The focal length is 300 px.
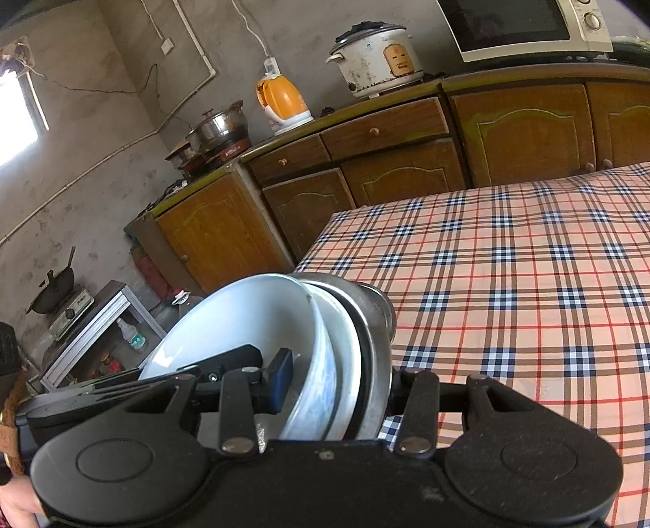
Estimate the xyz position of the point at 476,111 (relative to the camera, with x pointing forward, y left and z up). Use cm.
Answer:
(60.4, -37.9, 43.8)

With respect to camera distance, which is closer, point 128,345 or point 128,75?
point 128,345

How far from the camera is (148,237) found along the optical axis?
1.271 metres

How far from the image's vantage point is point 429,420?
66mm

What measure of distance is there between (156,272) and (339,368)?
1967 mm

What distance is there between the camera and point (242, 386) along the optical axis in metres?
0.085

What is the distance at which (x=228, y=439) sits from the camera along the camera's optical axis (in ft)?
0.194

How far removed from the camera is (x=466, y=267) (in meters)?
0.446

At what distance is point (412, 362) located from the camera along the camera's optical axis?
1.187 ft

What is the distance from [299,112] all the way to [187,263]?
77.4 centimetres

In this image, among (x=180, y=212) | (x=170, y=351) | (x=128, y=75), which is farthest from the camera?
(x=128, y=75)

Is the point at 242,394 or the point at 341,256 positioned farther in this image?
the point at 341,256

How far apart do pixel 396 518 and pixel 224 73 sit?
6.155ft

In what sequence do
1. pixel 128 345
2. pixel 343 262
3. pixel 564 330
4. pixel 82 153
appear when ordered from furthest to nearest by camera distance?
pixel 82 153 > pixel 128 345 > pixel 343 262 > pixel 564 330

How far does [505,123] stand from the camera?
0.585m

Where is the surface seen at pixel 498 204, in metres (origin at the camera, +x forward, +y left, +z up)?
(0.530, -0.349, 0.164)

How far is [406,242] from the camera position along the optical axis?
1.881 ft

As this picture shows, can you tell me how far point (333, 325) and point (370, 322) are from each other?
0.050 feet

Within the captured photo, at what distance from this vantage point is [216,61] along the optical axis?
4.228ft

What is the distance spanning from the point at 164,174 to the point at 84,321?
1.335 metres

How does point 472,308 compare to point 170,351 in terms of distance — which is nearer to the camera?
point 170,351

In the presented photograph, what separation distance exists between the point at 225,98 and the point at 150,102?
81.7 cm

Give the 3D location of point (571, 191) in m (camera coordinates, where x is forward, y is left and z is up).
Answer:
(0.444, -0.499, 0.191)
